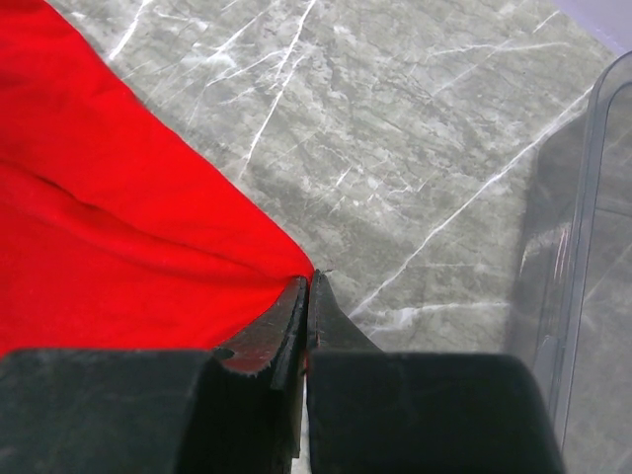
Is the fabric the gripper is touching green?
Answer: No, it's red.
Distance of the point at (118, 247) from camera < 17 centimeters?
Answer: no
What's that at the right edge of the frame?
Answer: It's a clear plastic container with a rounded rim, only partly in view.
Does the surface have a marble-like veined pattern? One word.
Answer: Yes
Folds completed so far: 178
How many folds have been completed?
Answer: 178 folds have been completed so far.
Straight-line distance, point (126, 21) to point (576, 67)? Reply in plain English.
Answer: Around 34 centimeters.
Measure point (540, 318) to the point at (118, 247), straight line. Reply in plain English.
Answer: Roughly 29 centimeters.
